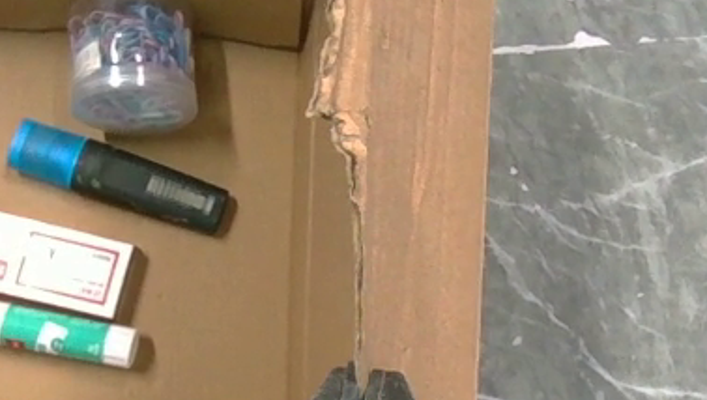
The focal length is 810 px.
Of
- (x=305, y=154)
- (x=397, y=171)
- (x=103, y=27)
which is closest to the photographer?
(x=397, y=171)

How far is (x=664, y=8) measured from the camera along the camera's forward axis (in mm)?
483

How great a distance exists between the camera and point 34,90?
0.43 metres

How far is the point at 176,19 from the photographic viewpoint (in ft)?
1.33

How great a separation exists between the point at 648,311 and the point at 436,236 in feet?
1.04

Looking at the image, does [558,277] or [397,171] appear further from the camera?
[558,277]

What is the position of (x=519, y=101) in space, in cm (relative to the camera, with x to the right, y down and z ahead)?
(9.3, -5.4, 45.8)

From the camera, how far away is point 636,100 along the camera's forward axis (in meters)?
0.47

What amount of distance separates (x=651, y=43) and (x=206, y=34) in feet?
0.83

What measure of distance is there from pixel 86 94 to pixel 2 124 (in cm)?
6.7

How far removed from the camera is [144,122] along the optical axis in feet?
1.32

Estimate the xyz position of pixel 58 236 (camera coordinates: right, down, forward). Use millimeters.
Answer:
(-143, 19, 405)

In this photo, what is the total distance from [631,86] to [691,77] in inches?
1.53

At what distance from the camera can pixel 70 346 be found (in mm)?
382

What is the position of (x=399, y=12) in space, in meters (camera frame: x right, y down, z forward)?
(0.009, -0.036, 0.164)

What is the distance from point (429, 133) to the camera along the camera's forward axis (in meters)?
0.16

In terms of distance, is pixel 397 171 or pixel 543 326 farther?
pixel 543 326

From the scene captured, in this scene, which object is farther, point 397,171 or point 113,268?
point 113,268

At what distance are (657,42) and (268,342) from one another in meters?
0.28

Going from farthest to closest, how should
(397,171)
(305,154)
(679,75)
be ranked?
(679,75)
(305,154)
(397,171)

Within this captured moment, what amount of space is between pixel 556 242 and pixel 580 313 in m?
0.04

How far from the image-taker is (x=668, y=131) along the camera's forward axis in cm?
46.4

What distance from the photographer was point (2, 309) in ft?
1.27
